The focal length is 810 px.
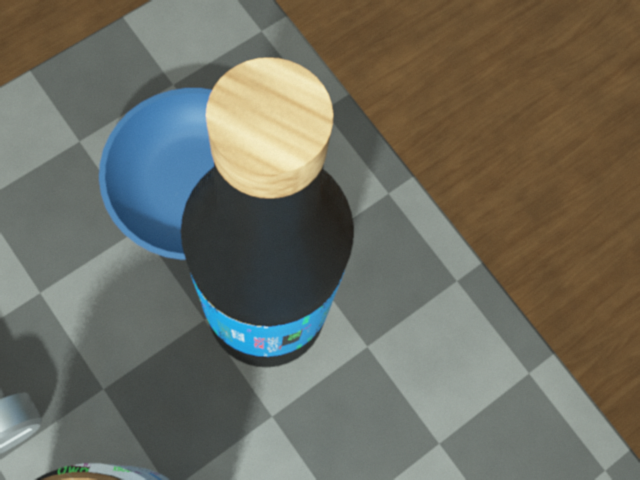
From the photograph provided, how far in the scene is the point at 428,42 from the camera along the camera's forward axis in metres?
1.422

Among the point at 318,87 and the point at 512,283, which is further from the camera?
the point at 512,283

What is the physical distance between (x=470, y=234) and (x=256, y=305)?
1093 millimetres

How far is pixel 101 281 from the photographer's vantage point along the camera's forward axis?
16.24 inches

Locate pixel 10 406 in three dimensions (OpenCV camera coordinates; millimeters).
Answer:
(-137, 74, 361)

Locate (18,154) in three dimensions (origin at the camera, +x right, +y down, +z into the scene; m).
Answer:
(-0.159, -0.045, 0.428)

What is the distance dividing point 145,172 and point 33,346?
0.104 meters

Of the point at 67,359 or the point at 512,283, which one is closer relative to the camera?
the point at 67,359

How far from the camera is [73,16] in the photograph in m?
1.391

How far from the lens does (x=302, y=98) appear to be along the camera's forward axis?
7.66 inches

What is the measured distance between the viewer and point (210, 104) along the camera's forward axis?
7.58 inches

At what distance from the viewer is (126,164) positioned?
421 millimetres

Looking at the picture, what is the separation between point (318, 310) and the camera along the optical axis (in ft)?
0.992

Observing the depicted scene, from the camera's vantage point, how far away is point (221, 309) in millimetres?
289

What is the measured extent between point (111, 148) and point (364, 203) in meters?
0.134

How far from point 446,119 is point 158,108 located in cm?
101.3

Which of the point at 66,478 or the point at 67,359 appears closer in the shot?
the point at 66,478

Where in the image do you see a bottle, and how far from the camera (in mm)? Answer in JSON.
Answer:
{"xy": [267, 214], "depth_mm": 218}
